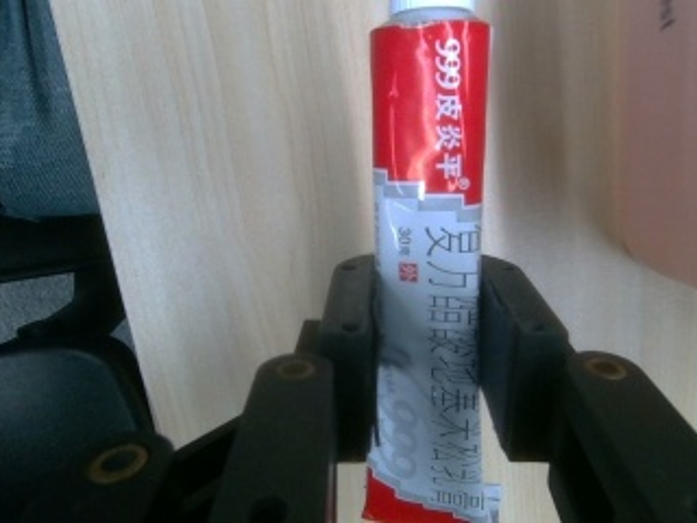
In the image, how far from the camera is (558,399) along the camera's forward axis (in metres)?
0.070

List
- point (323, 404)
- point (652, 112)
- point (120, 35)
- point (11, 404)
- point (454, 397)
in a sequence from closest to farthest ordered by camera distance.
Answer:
point (323, 404)
point (454, 397)
point (652, 112)
point (120, 35)
point (11, 404)

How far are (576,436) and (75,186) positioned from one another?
0.267m

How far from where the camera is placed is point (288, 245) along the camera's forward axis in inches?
7.28

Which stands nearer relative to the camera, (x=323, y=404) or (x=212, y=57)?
(x=323, y=404)

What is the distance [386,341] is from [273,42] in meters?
0.124

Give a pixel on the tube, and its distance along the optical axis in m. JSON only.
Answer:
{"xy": [430, 216], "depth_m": 0.085}

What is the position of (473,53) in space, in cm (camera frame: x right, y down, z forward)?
(2.1, -3.4, 7.6)

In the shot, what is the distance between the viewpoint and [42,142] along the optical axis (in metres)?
0.240

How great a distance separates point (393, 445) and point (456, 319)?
0.103 ft

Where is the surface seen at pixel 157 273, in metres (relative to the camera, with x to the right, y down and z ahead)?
(-0.074, 0.005, 0.189)

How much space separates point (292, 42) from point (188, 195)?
0.221 ft

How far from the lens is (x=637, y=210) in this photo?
163 mm

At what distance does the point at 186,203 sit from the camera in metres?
0.182

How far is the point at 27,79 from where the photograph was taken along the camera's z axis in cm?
23.0

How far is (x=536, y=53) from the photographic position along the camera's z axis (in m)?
0.166

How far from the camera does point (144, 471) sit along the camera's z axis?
0.181 ft
